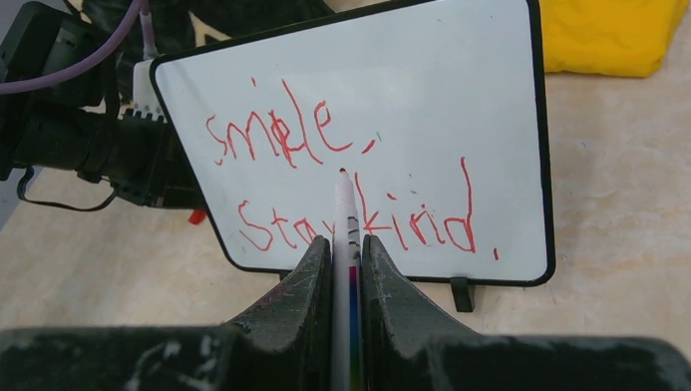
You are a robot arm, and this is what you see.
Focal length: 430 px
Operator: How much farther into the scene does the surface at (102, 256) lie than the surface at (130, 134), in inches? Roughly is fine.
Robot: 6
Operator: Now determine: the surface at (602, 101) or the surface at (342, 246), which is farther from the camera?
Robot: surface at (602, 101)
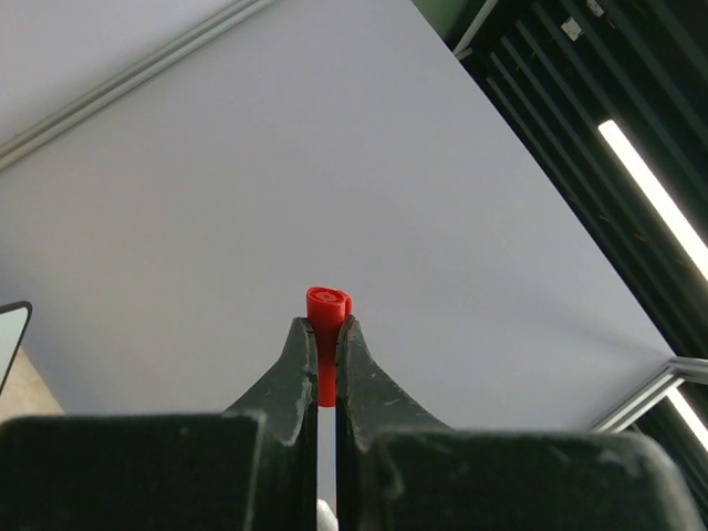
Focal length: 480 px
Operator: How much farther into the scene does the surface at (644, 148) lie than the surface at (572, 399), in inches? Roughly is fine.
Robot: 52
